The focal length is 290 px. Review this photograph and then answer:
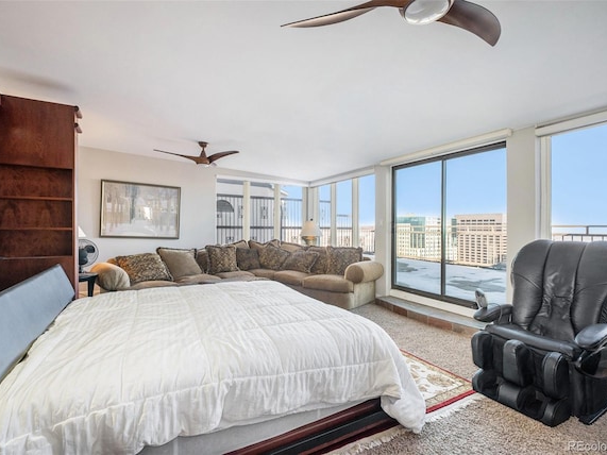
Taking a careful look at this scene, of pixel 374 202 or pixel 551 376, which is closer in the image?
pixel 551 376

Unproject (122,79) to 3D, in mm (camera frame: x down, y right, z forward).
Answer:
(-1145, -1398, 2241)

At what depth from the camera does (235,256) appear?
5089 mm

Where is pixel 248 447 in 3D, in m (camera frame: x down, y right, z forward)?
(1.01, -0.26, 1.35)

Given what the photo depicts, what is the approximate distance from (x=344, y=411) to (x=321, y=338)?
0.43m

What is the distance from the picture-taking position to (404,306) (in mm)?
4280

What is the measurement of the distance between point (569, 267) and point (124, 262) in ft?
15.9

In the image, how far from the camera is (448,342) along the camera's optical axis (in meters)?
3.24

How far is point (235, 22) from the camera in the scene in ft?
5.40

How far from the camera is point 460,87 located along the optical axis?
2.36 metres

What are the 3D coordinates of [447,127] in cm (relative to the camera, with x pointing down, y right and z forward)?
(-111, 157, 328)

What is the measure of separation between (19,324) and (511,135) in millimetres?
4393

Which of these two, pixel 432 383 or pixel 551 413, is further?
pixel 432 383

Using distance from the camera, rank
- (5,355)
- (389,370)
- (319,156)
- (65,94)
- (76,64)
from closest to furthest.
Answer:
(5,355) → (389,370) → (76,64) → (65,94) → (319,156)

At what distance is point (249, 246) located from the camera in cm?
560

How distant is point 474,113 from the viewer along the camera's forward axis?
288cm

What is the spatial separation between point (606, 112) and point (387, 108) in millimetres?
1947

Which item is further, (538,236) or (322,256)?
(322,256)

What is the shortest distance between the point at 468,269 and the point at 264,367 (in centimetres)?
363

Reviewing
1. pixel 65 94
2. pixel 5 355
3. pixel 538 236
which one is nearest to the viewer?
pixel 5 355

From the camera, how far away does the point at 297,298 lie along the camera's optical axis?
226 centimetres

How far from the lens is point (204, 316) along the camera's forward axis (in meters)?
1.79

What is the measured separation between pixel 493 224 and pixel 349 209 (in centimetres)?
280
